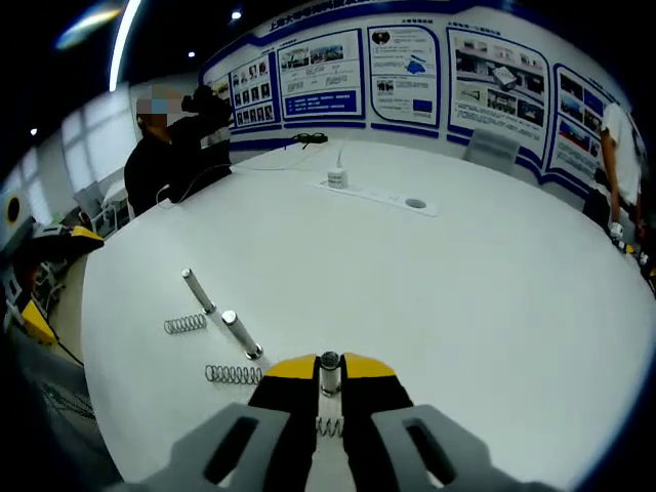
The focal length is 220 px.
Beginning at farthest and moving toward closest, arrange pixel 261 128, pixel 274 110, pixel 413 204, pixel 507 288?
pixel 261 128 → pixel 274 110 → pixel 413 204 → pixel 507 288

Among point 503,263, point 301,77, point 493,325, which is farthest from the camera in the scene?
point 301,77

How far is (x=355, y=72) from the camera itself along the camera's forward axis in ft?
5.220

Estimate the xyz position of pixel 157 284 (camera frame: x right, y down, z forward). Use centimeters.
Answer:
(-26.0, 4.6, 24.2)

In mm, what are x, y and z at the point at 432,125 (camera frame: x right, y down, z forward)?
(920, -1174, 1565)

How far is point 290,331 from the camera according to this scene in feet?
0.624

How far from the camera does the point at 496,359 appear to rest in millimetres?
141

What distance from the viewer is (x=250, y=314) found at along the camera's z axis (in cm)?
20.7

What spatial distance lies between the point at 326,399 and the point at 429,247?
0.232m

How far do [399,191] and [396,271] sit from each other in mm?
250

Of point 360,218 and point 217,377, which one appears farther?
point 360,218

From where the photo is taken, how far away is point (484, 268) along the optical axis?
0.779ft

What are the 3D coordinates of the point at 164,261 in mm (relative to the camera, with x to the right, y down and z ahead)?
(-282, 14, 283)

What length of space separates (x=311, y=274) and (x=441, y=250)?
0.179 meters

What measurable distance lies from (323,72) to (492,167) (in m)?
1.954

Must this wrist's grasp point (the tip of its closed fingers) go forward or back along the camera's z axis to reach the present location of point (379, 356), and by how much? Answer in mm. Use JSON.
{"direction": "forward", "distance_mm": 41}

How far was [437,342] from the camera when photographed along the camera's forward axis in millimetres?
169

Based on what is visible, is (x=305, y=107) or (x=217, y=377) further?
(x=305, y=107)

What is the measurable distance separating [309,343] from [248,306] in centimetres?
8.1

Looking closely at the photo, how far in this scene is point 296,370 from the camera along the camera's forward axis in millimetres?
85

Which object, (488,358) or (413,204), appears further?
(413,204)

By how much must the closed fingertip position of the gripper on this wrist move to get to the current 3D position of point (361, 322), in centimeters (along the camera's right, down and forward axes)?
(2.4, 0.3, 6.9)

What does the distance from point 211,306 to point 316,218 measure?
21.4 cm

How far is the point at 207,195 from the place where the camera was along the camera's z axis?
1.650ft

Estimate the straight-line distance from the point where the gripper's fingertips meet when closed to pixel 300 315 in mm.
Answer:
87

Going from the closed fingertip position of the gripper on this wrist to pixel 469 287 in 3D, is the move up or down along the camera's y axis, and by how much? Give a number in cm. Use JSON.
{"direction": "up", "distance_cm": 2.1}

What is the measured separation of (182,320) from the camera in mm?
191
